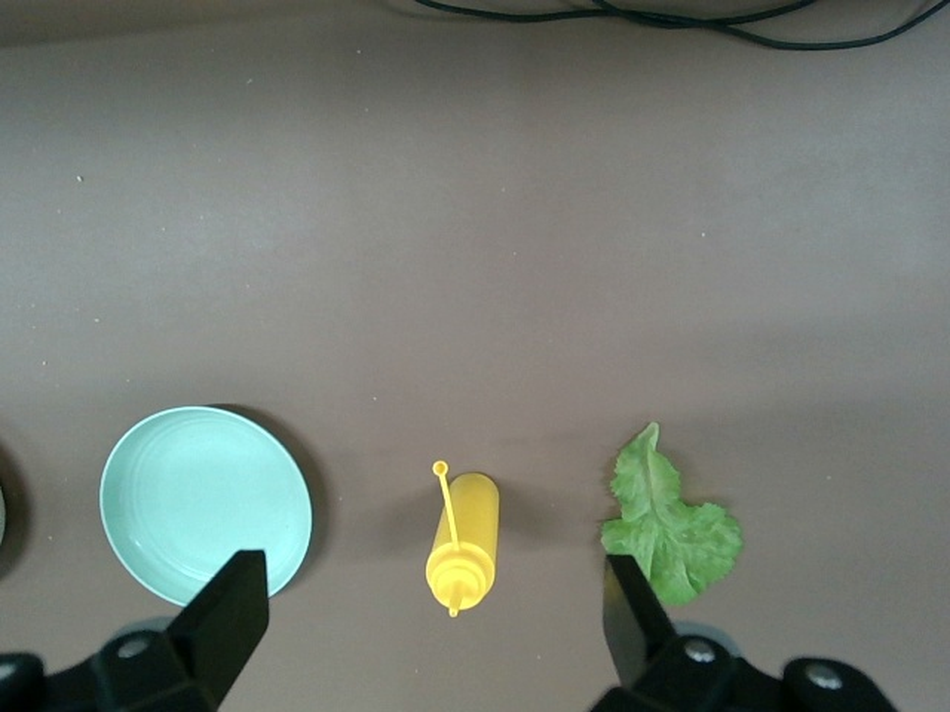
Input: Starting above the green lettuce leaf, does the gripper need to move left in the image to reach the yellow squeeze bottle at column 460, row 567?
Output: Yes.
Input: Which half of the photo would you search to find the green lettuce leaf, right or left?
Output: Right.
